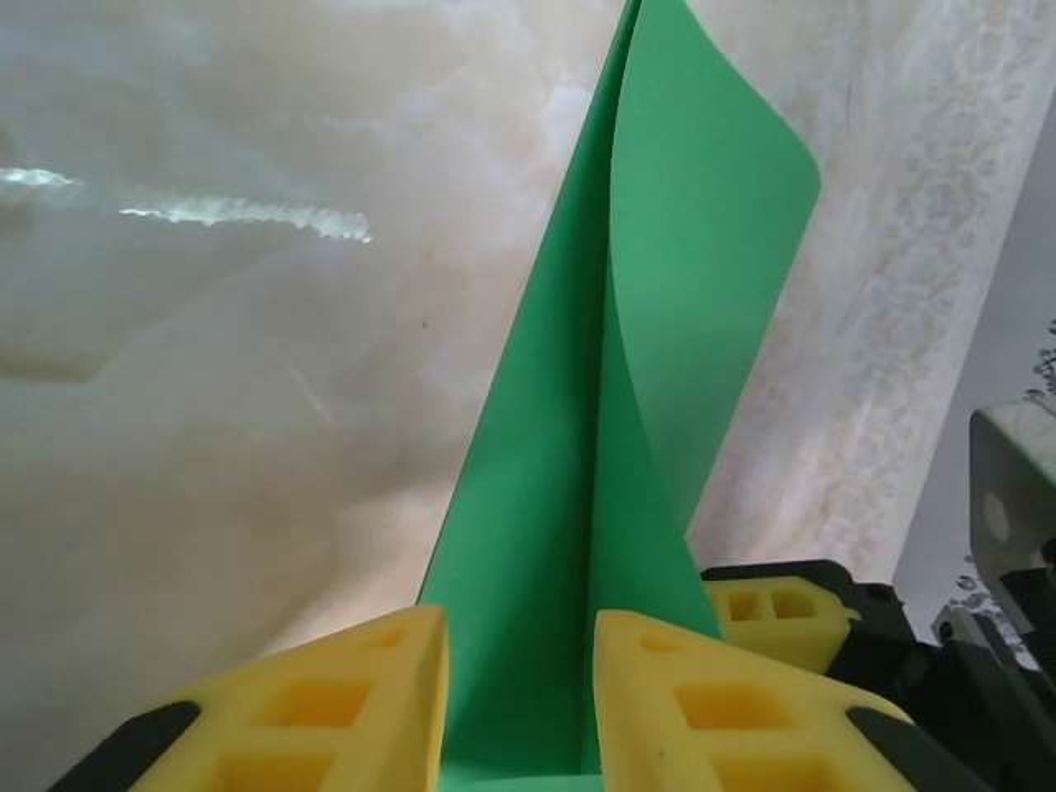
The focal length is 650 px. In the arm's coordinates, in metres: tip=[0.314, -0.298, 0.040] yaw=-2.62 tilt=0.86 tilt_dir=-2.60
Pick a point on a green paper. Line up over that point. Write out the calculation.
Green paper: pixel (687, 197)
Spot straight below the gripper: (409, 564)
Gap right in the image ≈ 0.079 m
Gap up in the image ≈ 0.051 m
Image right, in the arm's axes = (cos(yaw), sin(yaw)) = (cos(-2.62), sin(-2.62)) = (-0.867, -0.498)
Image up, in the arm's axes = (-sin(yaw), cos(yaw)) = (0.498, -0.867)
Move = gap right × image right + gap up × image up = 0.079 × (-0.867, -0.498) + 0.051 × (0.498, -0.867) = (-0.043, -0.084) m
New position = tip + move = (0.314, -0.298) + (-0.043, -0.084) = (0.271, -0.382) m
Distance to move = √((-0.043)² + (-0.084)²) = 0.094 m
Lined up to begin with (within 0.02 m)? 0.094 ≥ 0.02, so no
